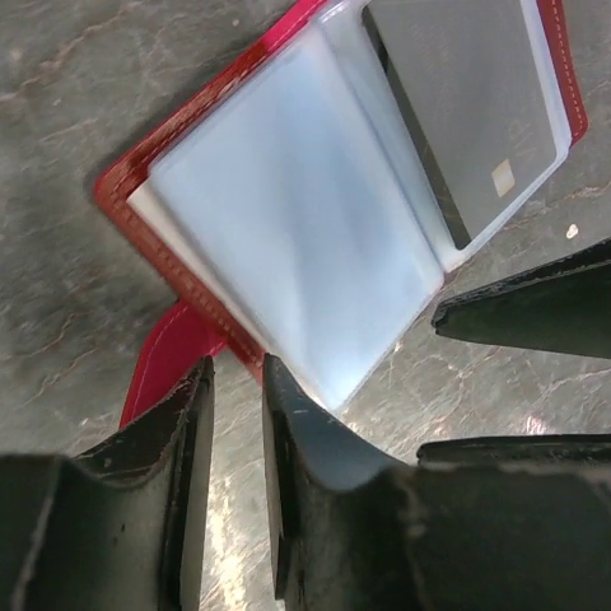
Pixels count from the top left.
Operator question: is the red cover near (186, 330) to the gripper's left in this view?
Yes.
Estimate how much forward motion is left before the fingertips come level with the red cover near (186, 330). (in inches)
Around 0.3 inches to go.
